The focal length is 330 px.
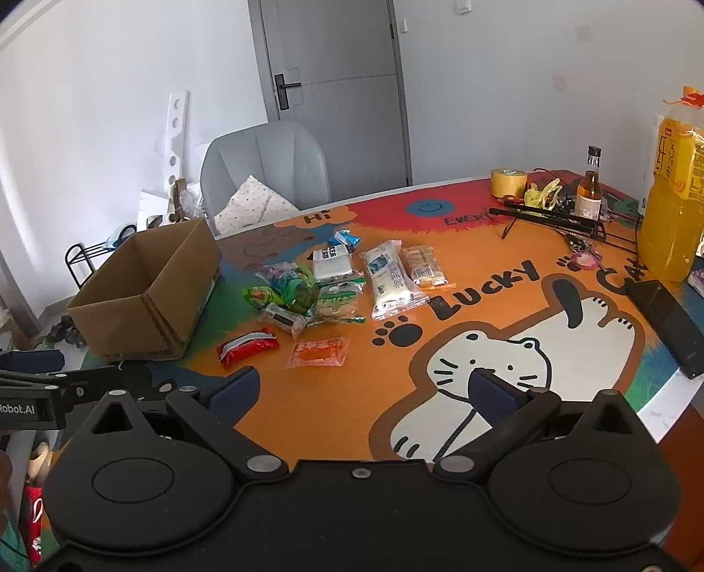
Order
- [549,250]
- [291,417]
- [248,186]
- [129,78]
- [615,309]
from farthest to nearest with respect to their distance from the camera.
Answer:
1. [129,78]
2. [248,186]
3. [549,250]
4. [615,309]
5. [291,417]

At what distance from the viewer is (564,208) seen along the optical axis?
21.21 inches

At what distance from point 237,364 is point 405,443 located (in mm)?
201

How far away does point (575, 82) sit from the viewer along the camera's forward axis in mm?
667

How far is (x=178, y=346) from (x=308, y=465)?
1.171 feet

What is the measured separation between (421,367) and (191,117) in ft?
6.709

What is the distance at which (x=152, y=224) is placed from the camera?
1698 millimetres

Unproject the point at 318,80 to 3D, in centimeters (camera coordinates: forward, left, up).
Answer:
(171.6, 26.5, 129.9)

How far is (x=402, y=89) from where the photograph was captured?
1.849m

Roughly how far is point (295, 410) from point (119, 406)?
231 millimetres

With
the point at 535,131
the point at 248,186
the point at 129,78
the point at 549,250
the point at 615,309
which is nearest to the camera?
the point at 615,309

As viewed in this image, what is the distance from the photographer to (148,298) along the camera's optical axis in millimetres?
299

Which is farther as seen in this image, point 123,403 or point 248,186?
point 248,186

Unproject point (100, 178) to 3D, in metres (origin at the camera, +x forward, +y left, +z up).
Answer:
(1.576, 1.746, 0.748)

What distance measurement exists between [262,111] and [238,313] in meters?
1.788

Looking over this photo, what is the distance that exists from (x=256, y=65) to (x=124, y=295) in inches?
70.36

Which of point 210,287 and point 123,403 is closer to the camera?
point 123,403

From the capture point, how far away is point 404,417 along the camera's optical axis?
266 millimetres

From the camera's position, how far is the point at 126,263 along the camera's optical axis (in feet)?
1.433

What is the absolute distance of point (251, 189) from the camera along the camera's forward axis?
44.19 inches

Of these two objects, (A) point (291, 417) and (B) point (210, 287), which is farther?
(B) point (210, 287)

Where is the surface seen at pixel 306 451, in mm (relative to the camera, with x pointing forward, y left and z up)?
(249, 47, -134)

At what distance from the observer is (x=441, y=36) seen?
121.9 centimetres
